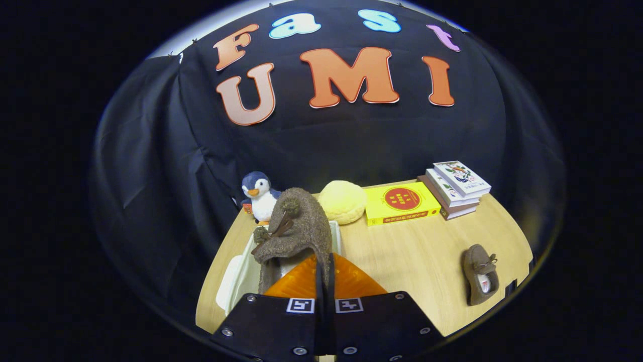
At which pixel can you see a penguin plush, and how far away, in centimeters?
(259, 197), 55.6 centimeters

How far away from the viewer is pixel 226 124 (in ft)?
2.236

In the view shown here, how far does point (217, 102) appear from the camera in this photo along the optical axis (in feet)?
1.973

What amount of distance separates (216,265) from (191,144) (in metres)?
0.771

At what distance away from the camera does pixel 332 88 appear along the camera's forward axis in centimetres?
54.7

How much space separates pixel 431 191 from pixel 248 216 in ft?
2.527

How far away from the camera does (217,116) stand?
65.4 centimetres

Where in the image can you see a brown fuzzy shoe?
[296,226]

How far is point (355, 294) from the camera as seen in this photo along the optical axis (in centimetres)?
7.6

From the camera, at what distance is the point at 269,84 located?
1.777ft

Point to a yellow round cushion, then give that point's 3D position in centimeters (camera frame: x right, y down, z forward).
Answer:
(342, 201), at (5.1, 4.8, 49.3)

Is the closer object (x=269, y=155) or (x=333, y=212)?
(x=333, y=212)

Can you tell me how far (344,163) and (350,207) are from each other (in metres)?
0.323

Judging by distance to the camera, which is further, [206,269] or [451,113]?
[206,269]

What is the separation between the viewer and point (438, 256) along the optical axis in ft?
1.131

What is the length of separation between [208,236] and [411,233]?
1056mm

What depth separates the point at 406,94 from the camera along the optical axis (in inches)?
20.81

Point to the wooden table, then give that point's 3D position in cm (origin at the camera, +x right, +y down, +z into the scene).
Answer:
(412, 251), at (24.5, 20.9, 39.0)

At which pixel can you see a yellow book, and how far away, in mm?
(399, 202), 535 mm

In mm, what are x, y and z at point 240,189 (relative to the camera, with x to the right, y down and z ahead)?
(-531, 13, 935)

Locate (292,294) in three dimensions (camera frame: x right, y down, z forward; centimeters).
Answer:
(-2.0, 7.4, 7.8)

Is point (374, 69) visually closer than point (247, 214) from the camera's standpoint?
Yes

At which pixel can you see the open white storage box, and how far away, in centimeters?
(241, 274), 24.1 centimeters
